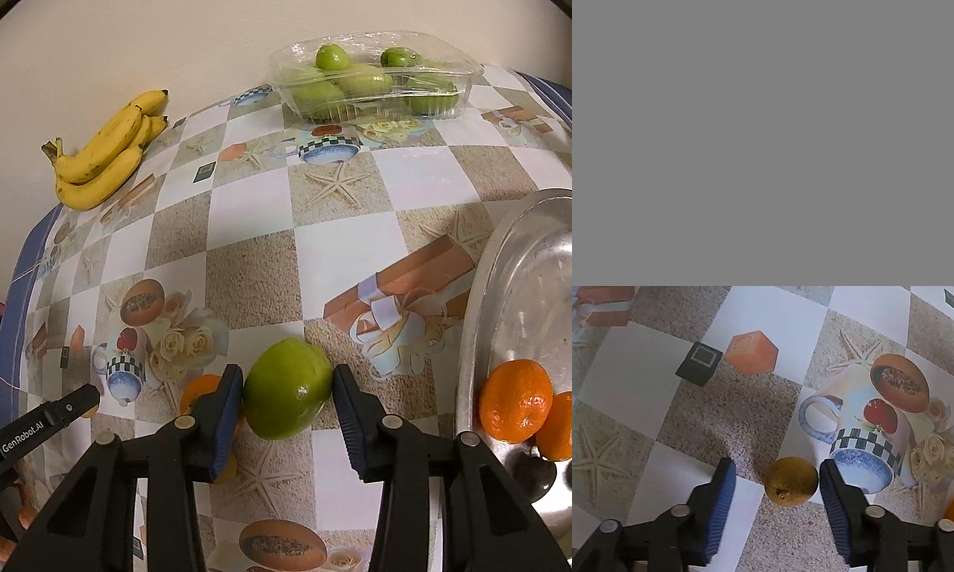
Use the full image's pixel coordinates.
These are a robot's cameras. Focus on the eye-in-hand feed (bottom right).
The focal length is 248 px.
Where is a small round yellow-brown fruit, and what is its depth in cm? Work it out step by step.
Location: (791, 481)
Edges: (764, 488), (817, 475)
Apparent span = √((817 − 764)² + (488 − 475)²) = 55 px
Physical span ≈ 2.6 cm
Distance = focal length × physical span / apparent span = 248 × 2.6 / 55 = 11.7 cm
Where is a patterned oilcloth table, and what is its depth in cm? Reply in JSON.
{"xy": [706, 309], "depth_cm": 15.0}
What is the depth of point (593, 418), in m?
0.123
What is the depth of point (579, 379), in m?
0.126
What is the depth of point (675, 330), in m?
0.144
